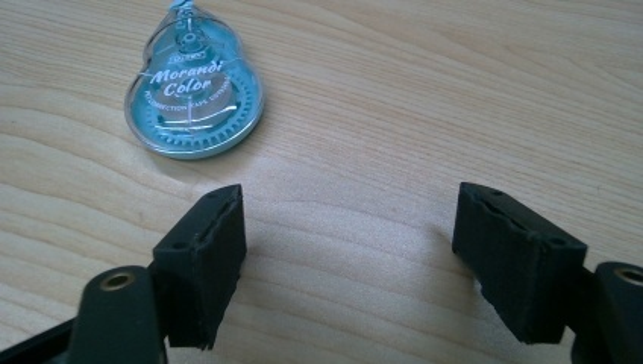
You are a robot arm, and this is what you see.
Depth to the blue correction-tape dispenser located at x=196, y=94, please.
Close to 11.8 cm.

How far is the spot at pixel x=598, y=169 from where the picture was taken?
It's 12.2 cm away.

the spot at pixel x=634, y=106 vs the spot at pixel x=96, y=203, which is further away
My answer is the spot at pixel x=634, y=106.

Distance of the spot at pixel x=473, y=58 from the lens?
That's 15.3 cm.

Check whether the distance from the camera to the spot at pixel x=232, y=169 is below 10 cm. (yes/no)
no

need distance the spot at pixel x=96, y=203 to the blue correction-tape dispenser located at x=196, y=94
The distance is about 5.2 cm.

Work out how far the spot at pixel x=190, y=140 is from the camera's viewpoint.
It's about 11.6 cm away.

